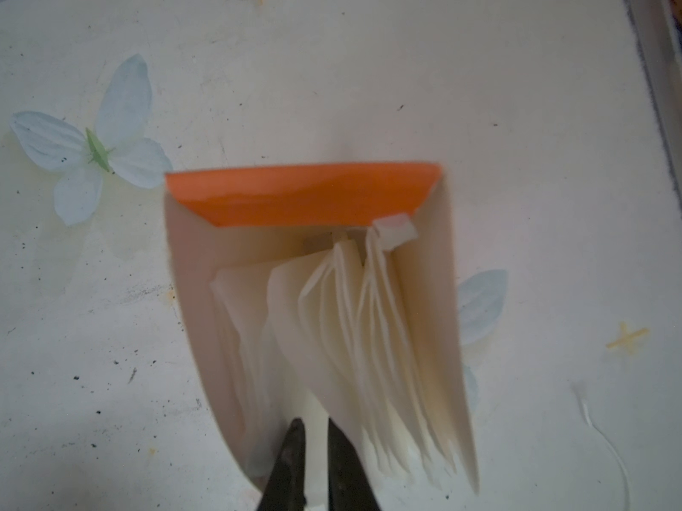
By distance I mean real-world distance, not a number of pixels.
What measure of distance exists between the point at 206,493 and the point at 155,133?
0.754 ft

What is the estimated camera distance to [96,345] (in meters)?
0.182

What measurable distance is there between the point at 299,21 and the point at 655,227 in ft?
0.797

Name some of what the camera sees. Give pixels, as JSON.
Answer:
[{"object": "orange pack", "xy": [304, 195]}, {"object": "coffee filter", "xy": [304, 337]}]

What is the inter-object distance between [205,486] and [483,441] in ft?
0.605

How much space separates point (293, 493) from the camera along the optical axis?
61mm

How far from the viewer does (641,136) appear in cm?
18.7

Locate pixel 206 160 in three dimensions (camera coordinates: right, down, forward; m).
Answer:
(-0.089, -0.058, 0.185)

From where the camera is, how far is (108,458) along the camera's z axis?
180mm

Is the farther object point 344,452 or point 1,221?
point 1,221

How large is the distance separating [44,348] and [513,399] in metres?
0.317

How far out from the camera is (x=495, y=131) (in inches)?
7.35

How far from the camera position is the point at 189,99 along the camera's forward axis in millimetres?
185

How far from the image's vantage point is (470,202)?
18.6cm

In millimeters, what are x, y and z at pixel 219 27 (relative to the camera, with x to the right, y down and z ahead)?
(-80, -138, 187)

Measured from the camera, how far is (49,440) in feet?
0.591

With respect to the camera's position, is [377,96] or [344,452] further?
[377,96]
